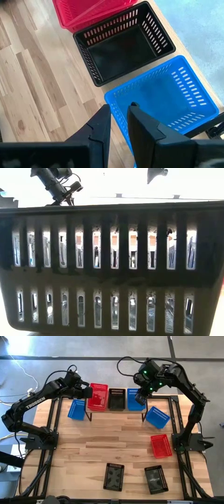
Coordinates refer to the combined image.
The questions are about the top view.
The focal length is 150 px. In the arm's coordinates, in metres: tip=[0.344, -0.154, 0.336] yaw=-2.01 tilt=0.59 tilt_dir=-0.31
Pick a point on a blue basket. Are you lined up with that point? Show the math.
Blue basket: pixel (163, 102)
Spot straight below the gripper: (117, 115)
Error right in the picture ≈ 0.091 m
Error up in the picture ≈ 0.026 m
Picture right, in the arm's axes = (cos(yaw), sin(yaw)) = (cos(-2.01), sin(-2.01)) = (-0.425, -0.905)
Picture up, in the arm's axes = (-sin(yaw), cos(yaw)) = (0.905, -0.425)
Move = error right · picture right + error up · picture up = 0.091 · (-0.425, -0.905) + 0.026 · (0.905, -0.425) = (-0.015, -0.093) m
Target = tip + move = (0.344, -0.154) + (-0.015, -0.093) = (0.329, -0.247) m
Distance to move = √((-0.015)² + (-0.093)²) = 0.094 m
Lined up (within 0.02 m)? 0.094 ≥ 0.02, so no
